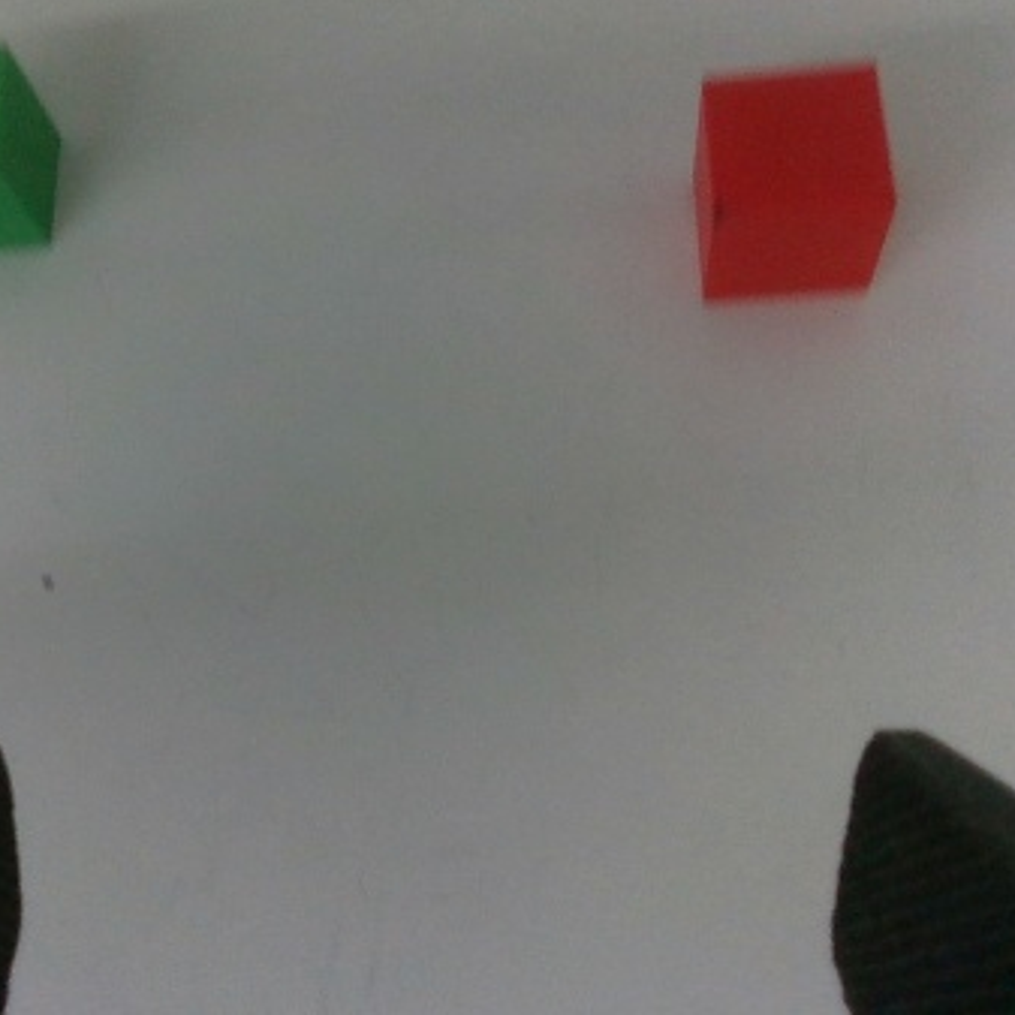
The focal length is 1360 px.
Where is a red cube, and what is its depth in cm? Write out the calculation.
Position in the image: (790, 152)
Opposite edges: (787, 75), (800, 291)
Size in pixels = √((800 - 787)² + (291 - 75)²) = 216 px
Real size ≈ 6.4 cm
Distance = focal length × real size / size in pixels = 1360 × 6.4 / 216 = 40.3 cm
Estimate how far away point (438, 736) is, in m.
0.39
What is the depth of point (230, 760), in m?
0.40
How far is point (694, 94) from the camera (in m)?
0.46
